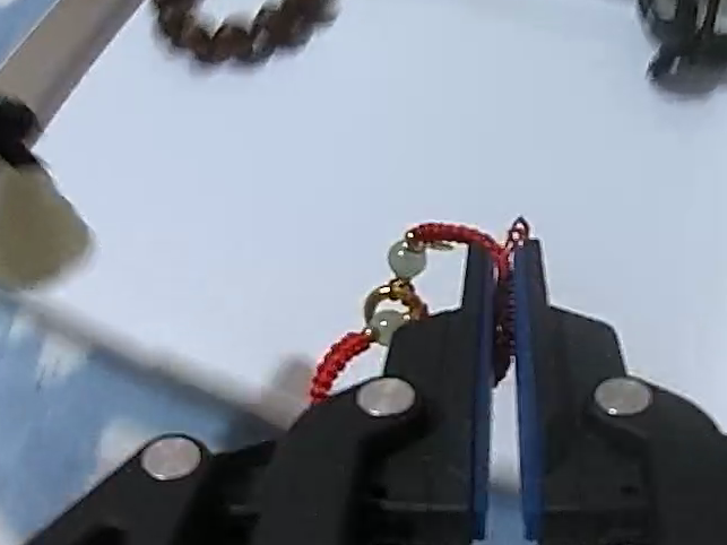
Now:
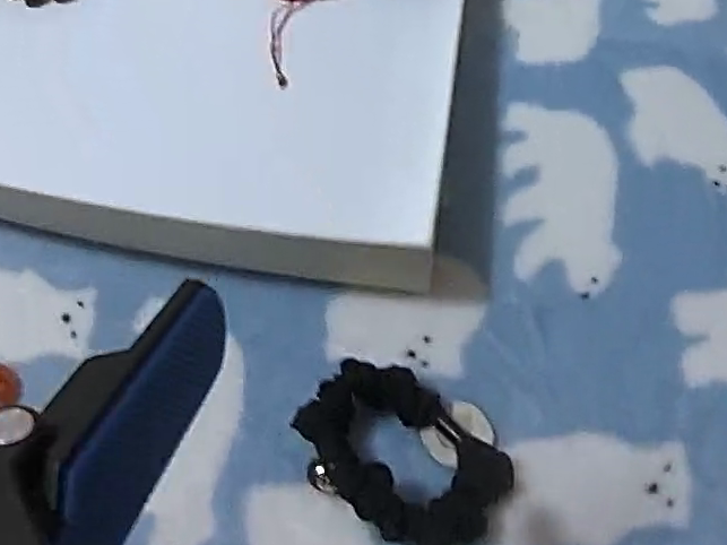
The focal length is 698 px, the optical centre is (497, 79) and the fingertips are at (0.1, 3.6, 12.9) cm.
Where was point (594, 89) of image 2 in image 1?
out of view
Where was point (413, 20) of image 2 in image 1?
[682, 140]
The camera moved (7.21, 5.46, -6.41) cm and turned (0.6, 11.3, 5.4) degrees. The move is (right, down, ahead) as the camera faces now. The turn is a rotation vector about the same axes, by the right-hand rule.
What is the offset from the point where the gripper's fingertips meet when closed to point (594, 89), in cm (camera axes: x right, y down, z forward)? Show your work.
Match in image 1: out of view, so can't triangulate
Depth by eye ≈ 32.5 cm
Right of the camera = (x - centre x) × depth / focal length = (594 - 497) × 32.5 / 698 = 4.5 cm
Down from the camera = (y - centre y) × depth / focal length = (89 - 79) × 32.5 / 698 = 0.5 cm
Offset = (right, down, depth) - fingertips = (4.5, 0.5, 32.5) - (0.1, 3.6, 12.9) = (4.4, -3.1, 19.6) cm
Between the fingers? no
